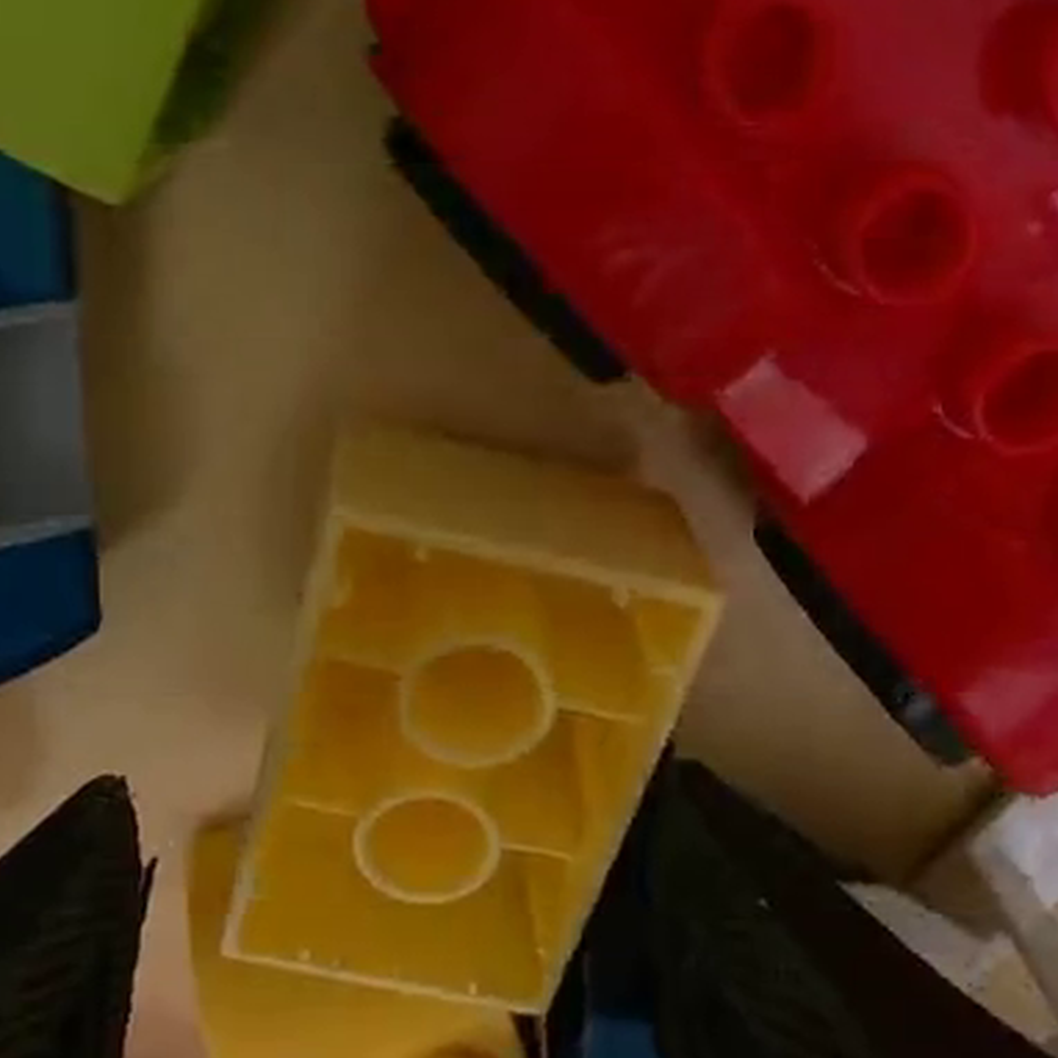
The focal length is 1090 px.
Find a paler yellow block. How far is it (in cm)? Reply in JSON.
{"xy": [510, 613], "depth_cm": 8.7}
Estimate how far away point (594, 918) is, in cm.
10.6
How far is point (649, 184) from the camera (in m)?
0.069
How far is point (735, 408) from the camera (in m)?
0.075
